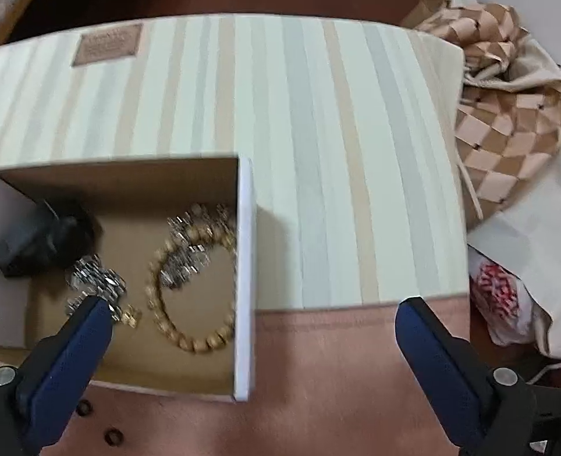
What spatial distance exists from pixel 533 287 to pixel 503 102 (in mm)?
337

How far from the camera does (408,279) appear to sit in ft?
0.756

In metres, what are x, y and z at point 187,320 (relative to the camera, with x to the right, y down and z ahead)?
(-0.059, 0.060, 0.220)

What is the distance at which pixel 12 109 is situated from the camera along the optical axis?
0.905 ft

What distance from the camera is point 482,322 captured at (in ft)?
2.073

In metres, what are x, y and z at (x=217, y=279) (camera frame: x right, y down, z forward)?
(-0.040, 0.034, 0.229)

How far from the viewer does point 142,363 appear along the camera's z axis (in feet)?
0.694

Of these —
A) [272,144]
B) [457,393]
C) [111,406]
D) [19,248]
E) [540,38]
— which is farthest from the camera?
[540,38]

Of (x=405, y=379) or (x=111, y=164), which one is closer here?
(x=111, y=164)

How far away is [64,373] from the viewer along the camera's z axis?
0.072 meters

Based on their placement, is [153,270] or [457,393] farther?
[153,270]

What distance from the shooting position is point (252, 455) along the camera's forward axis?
0.196 m

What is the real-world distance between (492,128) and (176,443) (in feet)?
2.151

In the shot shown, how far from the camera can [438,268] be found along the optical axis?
232mm

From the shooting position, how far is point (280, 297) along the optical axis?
0.746 feet

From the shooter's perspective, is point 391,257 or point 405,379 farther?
point 391,257

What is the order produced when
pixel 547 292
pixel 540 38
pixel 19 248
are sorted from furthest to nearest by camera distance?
pixel 540 38 → pixel 547 292 → pixel 19 248

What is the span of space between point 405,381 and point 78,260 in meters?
0.239

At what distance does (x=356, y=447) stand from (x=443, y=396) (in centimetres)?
15.4

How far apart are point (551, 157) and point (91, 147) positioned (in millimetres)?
710

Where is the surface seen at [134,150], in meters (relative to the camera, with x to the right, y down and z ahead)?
(-0.114, -0.060, 0.259)

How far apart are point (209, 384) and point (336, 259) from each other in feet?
0.367

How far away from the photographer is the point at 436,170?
0.835 feet
